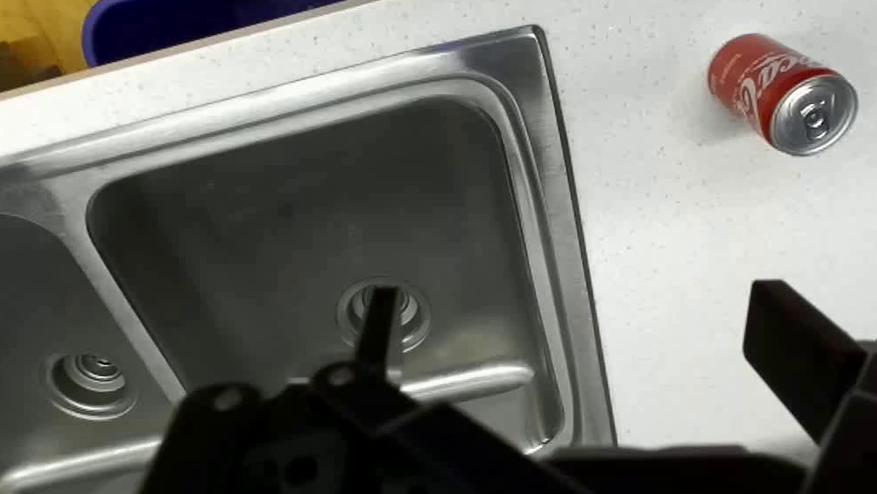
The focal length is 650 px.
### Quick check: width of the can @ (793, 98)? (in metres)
0.061 m

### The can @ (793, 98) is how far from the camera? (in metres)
0.406 m

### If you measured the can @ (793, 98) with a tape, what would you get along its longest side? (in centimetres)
11.0 cm

